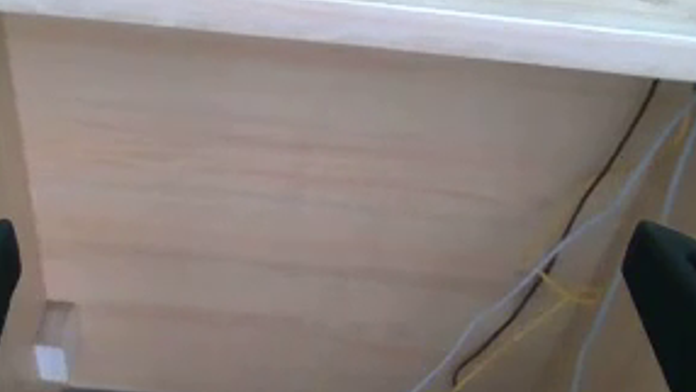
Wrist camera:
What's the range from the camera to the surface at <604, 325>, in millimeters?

Roughly 1057 mm.

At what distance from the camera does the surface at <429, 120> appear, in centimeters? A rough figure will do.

Depth: 94 cm.

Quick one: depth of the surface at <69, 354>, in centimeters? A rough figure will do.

Maybe 109 cm.

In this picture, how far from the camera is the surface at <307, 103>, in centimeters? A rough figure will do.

92 cm, roughly.

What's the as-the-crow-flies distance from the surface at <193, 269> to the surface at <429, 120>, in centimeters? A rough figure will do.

It's about 37 cm.

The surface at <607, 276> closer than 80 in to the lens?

Yes

